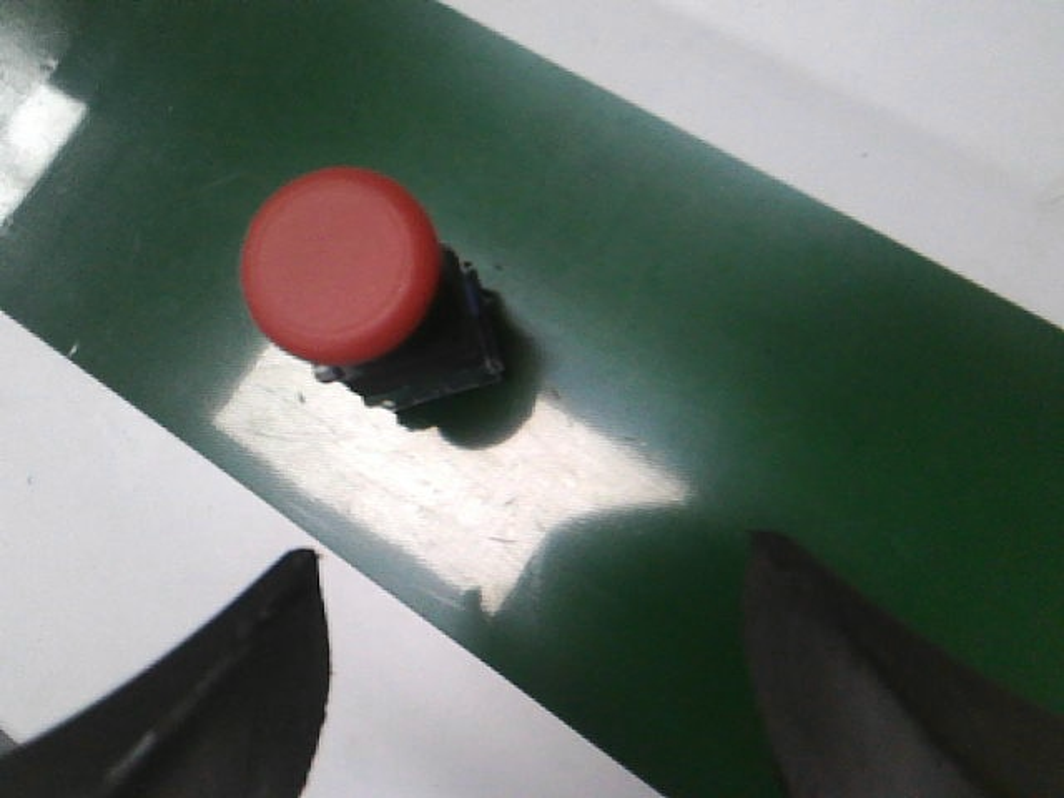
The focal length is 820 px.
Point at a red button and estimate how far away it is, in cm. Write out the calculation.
Position in the image: (341, 248)
Edge pixels: (268, 336), (409, 195)
Size in pixels = √((409 - 268)² + (336 - 195)²) = 199 px
Actual size ≈ 2.8 cm
Distance = focal length · actual size / size in pixels = 820 · 2.8 / 199 = 11.5 cm
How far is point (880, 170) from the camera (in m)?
0.283
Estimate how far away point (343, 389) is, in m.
0.223
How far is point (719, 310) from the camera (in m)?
0.212
